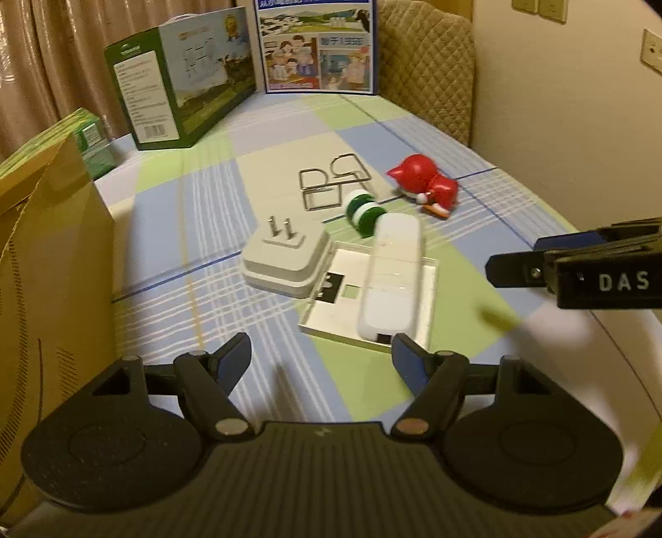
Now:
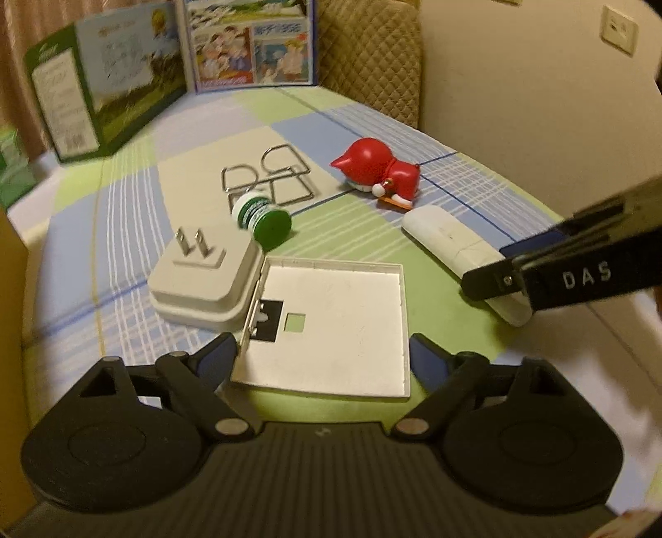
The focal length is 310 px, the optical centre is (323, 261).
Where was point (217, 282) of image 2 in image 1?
[297, 258]
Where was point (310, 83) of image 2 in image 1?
[371, 92]
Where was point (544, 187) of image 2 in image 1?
[582, 203]
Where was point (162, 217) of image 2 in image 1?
[245, 204]
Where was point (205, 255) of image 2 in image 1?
[289, 237]
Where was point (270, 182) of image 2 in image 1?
[338, 185]
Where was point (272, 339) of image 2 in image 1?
[332, 302]
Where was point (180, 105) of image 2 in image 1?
[251, 104]
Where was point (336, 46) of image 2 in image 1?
[394, 57]
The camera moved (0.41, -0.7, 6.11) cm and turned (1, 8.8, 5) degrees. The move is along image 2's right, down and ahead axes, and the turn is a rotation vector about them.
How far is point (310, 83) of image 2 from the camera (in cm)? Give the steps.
In image 1: (371, 92)
Lens distortion: too large to triangulate
Depth ≈ 47.2 cm
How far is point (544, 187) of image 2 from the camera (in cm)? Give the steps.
In image 1: (582, 203)
Lens distortion: too large to triangulate
Depth ≈ 62.9 cm
